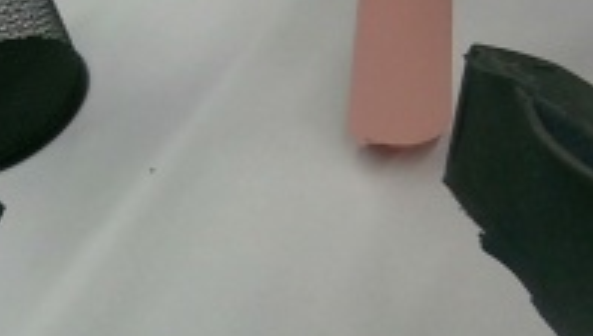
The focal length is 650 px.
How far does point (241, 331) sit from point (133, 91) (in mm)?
115

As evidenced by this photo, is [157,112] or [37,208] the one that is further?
[157,112]

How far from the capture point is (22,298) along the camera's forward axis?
192 mm

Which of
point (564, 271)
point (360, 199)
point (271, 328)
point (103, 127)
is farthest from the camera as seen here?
point (103, 127)

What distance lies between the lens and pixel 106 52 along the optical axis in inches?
10.71

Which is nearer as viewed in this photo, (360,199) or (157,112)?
(360,199)

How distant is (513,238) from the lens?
101mm

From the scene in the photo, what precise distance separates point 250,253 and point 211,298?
0.018 m

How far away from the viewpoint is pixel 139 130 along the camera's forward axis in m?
0.236

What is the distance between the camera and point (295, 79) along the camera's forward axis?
0.244 m

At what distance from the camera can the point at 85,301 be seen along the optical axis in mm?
189

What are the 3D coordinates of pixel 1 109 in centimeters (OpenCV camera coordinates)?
(-11.5, -2.2, 23.7)

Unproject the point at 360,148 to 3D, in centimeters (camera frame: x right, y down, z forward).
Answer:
(2.0, -0.7, 21.8)

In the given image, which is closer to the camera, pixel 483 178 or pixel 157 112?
pixel 483 178

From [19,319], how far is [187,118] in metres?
0.091

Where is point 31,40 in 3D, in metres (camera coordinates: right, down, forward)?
(-0.099, -0.047, 0.228)

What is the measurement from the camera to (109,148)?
23.2cm

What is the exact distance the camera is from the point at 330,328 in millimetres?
177

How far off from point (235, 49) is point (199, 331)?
12.4 cm

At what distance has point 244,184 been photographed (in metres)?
0.213

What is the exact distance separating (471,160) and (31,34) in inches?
7.06

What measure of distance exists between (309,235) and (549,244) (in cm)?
10.8

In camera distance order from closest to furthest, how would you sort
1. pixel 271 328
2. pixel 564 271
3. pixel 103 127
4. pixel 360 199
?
pixel 564 271 < pixel 271 328 < pixel 360 199 < pixel 103 127
